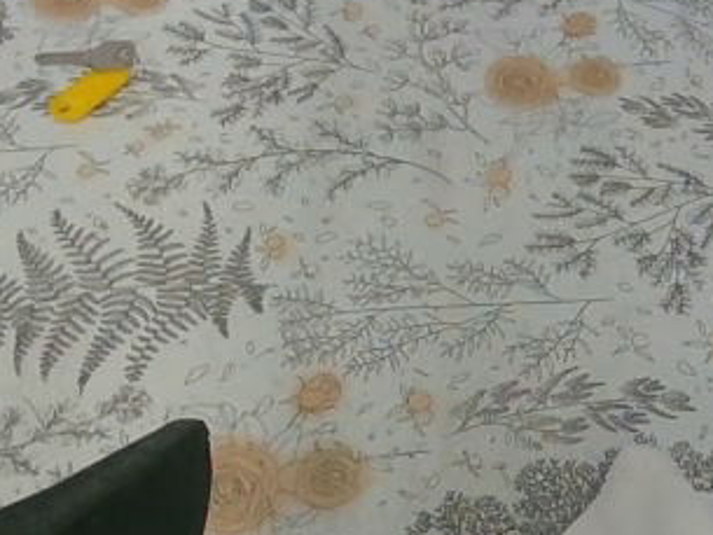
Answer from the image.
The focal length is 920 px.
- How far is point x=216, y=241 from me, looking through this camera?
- around 17.8 inches
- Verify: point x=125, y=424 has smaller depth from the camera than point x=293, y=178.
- yes
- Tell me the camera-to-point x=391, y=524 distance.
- around 14.7 inches
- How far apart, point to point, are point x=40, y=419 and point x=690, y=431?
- around 11.1 inches
